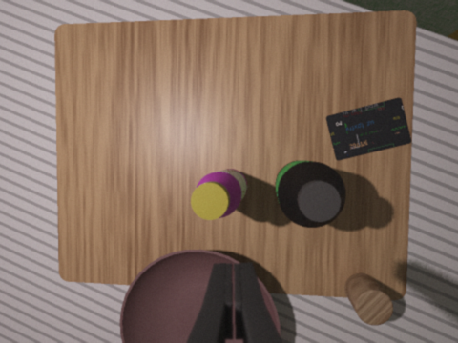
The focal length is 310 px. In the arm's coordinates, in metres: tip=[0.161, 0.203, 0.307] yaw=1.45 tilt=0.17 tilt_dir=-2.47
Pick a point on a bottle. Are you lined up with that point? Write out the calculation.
Bottle: at (217, 195)
Where the gripper would land: (256, 196)
Error right in the picture ≈ -0.027 m
Error up in the picture ≈ 0.017 m
Picture right, in the arm's axes = (cos(yaw), sin(yaw)) = (cos(1.45), sin(1.45)) = (0.121, 0.993)
Picture up, in the arm's axes = (-sin(yaw), cos(yaw)) = (-0.993, 0.121)
Move = error right · picture right + error up · picture up = -0.027 · (0.121, 0.993) + 0.017 · (-0.993, 0.121) = (-0.020, -0.025) m
New position = tip + move = (0.161, 0.203) + (-0.020, -0.025) = (0.141, 0.178) m
Length of the move = √((-0.020)² + (-0.025)²) = 0.032 m
Lined up (within 0.02 m)? 0.032 ≥ 0.02, so no
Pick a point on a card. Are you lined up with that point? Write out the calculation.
Card: at (368, 129)
Where the gripper would land: (256, 196)
Error right in the picture ≈ 0.130 m
Error up in the picture ≈ 0.078 m
Picture right, in the arm's axes = (cos(yaw), sin(yaw)) = (cos(1.45), sin(1.45)) = (0.121, 0.993)
Picture up, in the arm's axes = (-sin(yaw), cos(yaw)) = (-0.993, 0.121)
Move = error right · picture right + error up · picture up = 0.130 · (0.121, 0.993) + 0.078 · (-0.993, 0.121) = (-0.062, 0.139) m
New position = tip + move = (0.161, 0.203) + (-0.062, 0.139) = (0.099, 0.342) m
Length of the move = √((-0.062)² + 0.139²) = 0.152 m
Lined up (within 0.02 m)? 0.152 ≥ 0.02, so no
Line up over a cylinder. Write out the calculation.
Cylinder: at (368, 299)
Where the gripper would land: (256, 196)
Error right in the picture ≈ 0.115 m
Error up in the picture ≈ -0.100 m
Picture right, in the arm's axes = (cos(yaw), sin(yaw)) = (cos(1.45), sin(1.45)) = (0.121, 0.993)
Picture up, in the arm's axes = (-sin(yaw), cos(yaw)) = (-0.993, 0.121)
Move = error right · picture right + error up · picture up = 0.115 · (0.121, 0.993) + (-0.100) · (-0.993, 0.121) = (0.113, 0.102) m
New position = tip + move = (0.161, 0.203) + (0.113, 0.102) = (0.274, 0.305) m
Length of the move = √(0.113² + 0.102²) = 0.152 m
Lined up to begin with (within 0.02 m)? 0.152 ≥ 0.02, so no
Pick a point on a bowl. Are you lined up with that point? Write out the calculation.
Bowl: at (174, 297)
Where the gripper would land: (256, 196)
Error right in the picture ≈ -0.104 m
Error up in the picture ≈ -0.128 m
Picture right, in the arm's axes = (cos(yaw), sin(yaw)) = (cos(1.45), sin(1.45)) = (0.121, 0.993)
Picture up, in the arm's axes = (-sin(yaw), cos(yaw)) = (-0.993, 0.121)
Move = error right · picture right + error up · picture up = -0.104 · (0.121, 0.993) + (-0.128) · (-0.993, 0.121) = (0.115, -0.119) m
New position = tip + move = (0.161, 0.203) + (0.115, -0.119) = (0.276, 0.084) m
Length of the move = √(0.115² + (-0.119)²) = 0.165 m
Lined up (within 0.02 m)? 0.165 ≥ 0.02, so no
